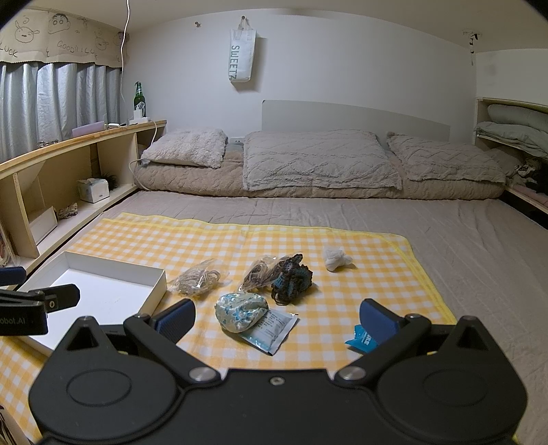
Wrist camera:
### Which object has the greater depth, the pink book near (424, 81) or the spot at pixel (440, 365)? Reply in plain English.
I don't see any pink book in this image.

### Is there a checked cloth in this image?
Yep.

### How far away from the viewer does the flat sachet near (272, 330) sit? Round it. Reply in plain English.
The z-distance from the camera to the flat sachet near (272, 330) is 40 cm.

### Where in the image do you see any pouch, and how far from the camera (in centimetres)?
(241, 310), 39 cm

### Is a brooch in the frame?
Nope.

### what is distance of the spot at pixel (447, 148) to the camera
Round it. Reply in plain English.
The spot at pixel (447, 148) lies at roughly 111 cm from the camera.

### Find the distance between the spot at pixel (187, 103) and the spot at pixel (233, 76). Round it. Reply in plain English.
The actual distance between the spot at pixel (187, 103) and the spot at pixel (233, 76) is close to 32 cm.

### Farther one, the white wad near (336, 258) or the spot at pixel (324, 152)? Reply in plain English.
As for the white wad near (336, 258) and the spot at pixel (324, 152), the farther away is the spot at pixel (324, 152).

